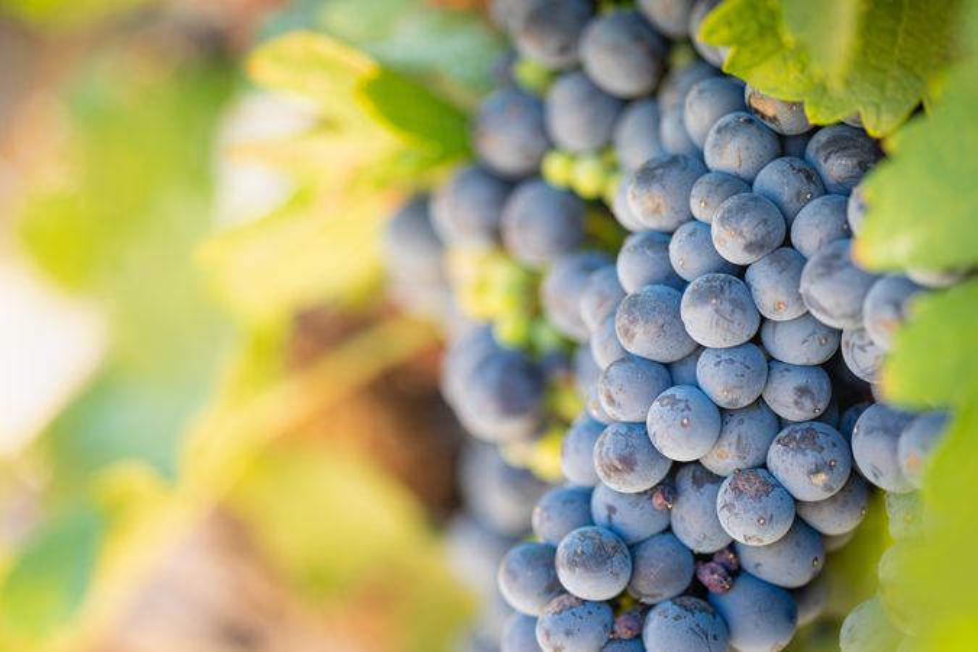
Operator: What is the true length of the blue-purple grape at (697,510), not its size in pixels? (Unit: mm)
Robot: 12
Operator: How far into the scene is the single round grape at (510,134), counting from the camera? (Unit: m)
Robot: 0.272
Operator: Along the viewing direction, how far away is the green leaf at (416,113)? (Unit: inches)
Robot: 11.0
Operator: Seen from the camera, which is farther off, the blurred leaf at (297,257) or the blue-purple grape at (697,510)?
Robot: blurred leaf
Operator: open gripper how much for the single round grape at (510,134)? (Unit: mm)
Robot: 15
